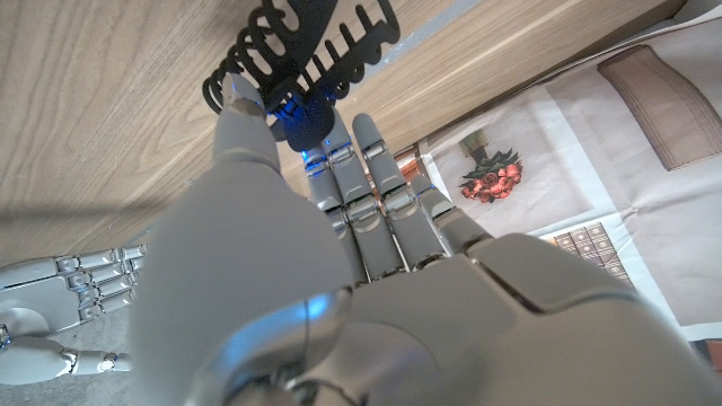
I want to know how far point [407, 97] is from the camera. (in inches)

Around 13.7 inches.

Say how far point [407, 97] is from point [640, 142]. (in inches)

About 11.7 inches, straight-line.

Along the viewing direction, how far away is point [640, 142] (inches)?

Point [640, 142] sits about 12.5 inches away.

